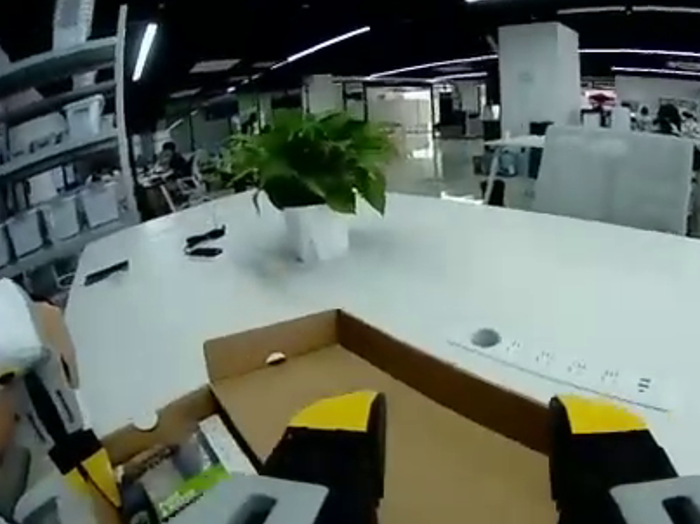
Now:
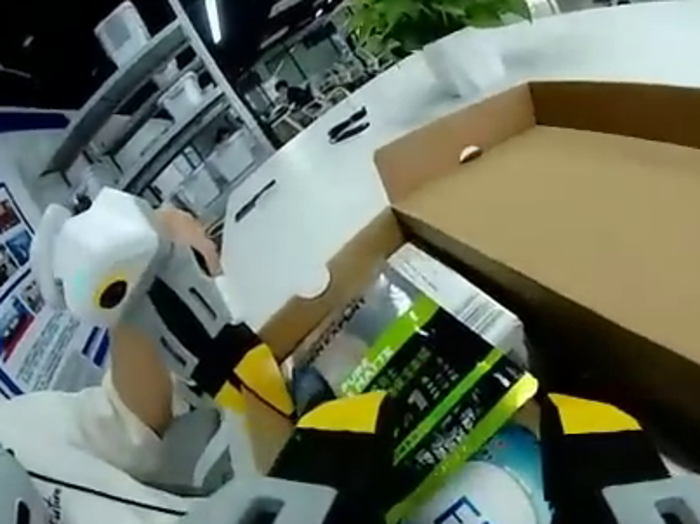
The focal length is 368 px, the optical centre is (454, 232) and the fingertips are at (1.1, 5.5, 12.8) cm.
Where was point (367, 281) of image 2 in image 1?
[183, 434]
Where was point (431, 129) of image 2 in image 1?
[249, 331]
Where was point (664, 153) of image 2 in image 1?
[412, 403]
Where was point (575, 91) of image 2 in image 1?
[367, 333]
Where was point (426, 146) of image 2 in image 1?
[244, 347]
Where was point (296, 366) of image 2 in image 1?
[125, 475]
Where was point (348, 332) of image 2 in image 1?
[171, 464]
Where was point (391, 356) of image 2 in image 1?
[194, 496]
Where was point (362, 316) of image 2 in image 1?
[179, 457]
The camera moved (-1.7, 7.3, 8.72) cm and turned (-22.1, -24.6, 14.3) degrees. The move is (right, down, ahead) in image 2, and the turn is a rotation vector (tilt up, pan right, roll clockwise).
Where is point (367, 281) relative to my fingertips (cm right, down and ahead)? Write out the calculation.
In image 1: (183, 434)
Lens distortion: too large to triangulate
Depth ≈ 26.0 cm
Right of the camera ≈ -6.3 cm
Down from the camera ≈ 3.6 cm
Offset = (right, down, depth) - fingertips = (-6.3, 3.6, 26.0) - (1.1, 5.5, 12.8) = (-7.4, -1.9, 13.2) cm
Would closing now pinch that exact spot? no
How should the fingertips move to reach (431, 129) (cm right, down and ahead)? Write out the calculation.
In image 1: (249, 331)
Lens distortion: too large to triangulate
Depth ≈ 28.0 cm
Right of the camera ≈ -1.8 cm
Down from the camera ≈ -8.2 cm
Offset = (right, down, depth) - fingertips = (-1.8, -8.2, 28.0) - (1.1, 5.5, 12.8) = (-2.9, -13.7, 15.2) cm
Would closing now pinch that exact spot? no
